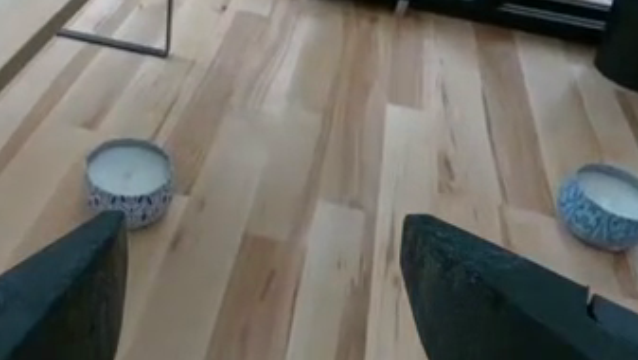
Q: How much distance separates the camera from the surface at <106, 264>? No need to be exact. Tell me briefly.
A: 9 cm, roughly.
Q: How much distance separates the camera from the surface at <283, 33>? No need to be exact. Tell me briefly.
A: 64 cm, roughly.
Q: How much distance separates the camera from the surface at <114, 266>? No need to be exact. Tell me briefly.
A: 9 cm, roughly.
Q: How much distance separates the camera from the surface at <379, 114>? No need to be exact. Tell me briefly.
A: 56 cm, roughly.
Q: How much distance separates the camera from the surface at <116, 67>? No need to be exact. Tell me briefly.
A: 54 cm, roughly.
Q: How much distance separates the camera from the surface at <523, 343>? No need to be exact. Tell me briefly.
A: 8 cm, roughly.
Q: What's the as-the-crow-flies distance from the surface at <106, 264> to the surface at <116, 67>? No need to be exact. Tell me briefly.
A: About 49 cm, straight-line.
